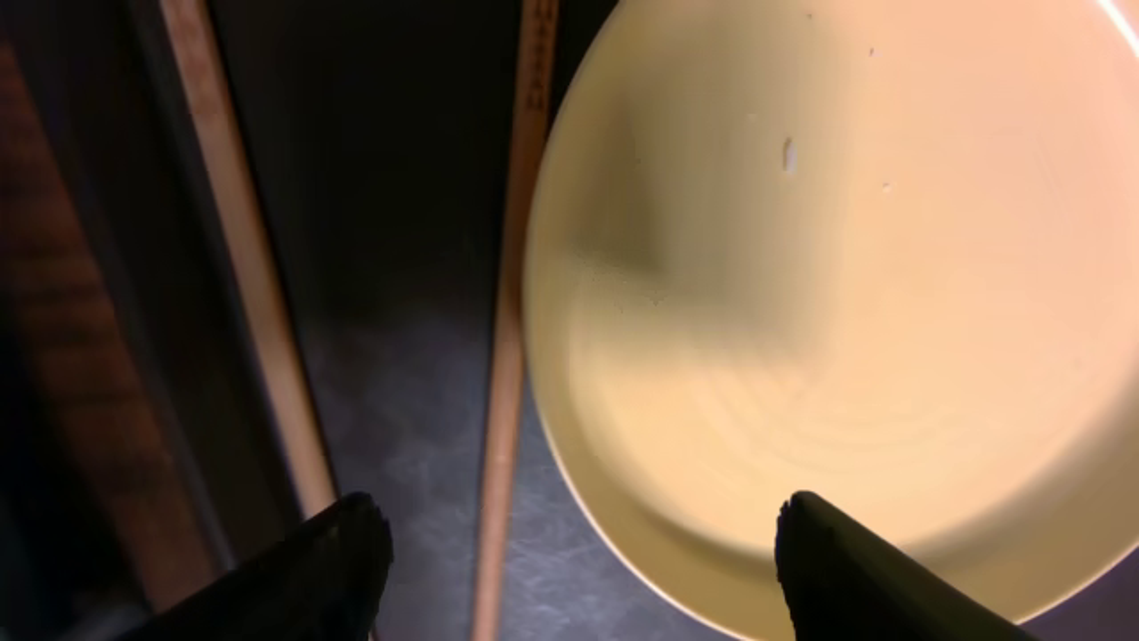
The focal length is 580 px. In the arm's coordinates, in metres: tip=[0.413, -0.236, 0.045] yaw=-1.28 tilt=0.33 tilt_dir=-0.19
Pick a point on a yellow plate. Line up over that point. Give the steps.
Yellow plate: at (832, 251)
Going straight down, the gripper lands at: (544, 445)
Error right in the image ≈ 0.069 m
Error up in the image ≈ 0.044 m
Image right, in the arm's axes = (cos(yaw), sin(yaw)) = (cos(-1.28), sin(-1.28)) = (0.287, -0.958)
Image up, in the arm's axes = (-sin(yaw), cos(yaw)) = (0.958, 0.287)
Move = error right * image right + error up * image up = 0.069 * (0.287, -0.958) + 0.044 * (0.958, 0.287) = (0.062, -0.053) m
New position = tip + move = (0.413, -0.236) + (0.062, -0.053) = (0.475, -0.289) m
Distance to move = sqrt(0.062^2 + (-0.053)^2) = 0.082 m
Lined up before the move (within 0.02 m)? 0.082 >= 0.02, so no
